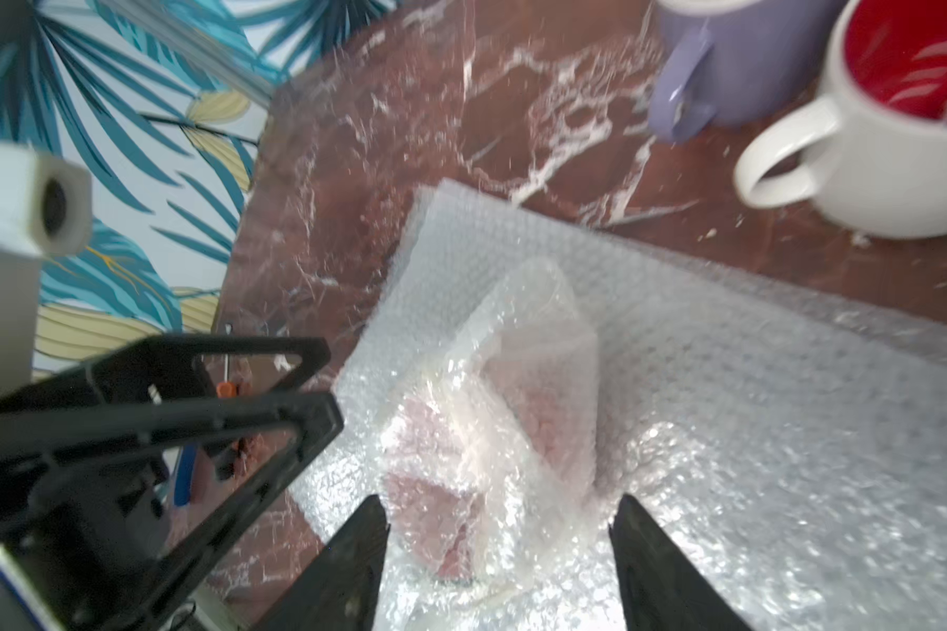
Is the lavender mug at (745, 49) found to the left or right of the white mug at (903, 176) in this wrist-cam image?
left
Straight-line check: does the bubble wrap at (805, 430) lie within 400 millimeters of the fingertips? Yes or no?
yes
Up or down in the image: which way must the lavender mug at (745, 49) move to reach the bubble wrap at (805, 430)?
down
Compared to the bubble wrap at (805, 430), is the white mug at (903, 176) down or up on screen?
up
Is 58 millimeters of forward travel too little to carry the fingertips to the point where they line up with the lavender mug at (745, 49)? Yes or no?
yes
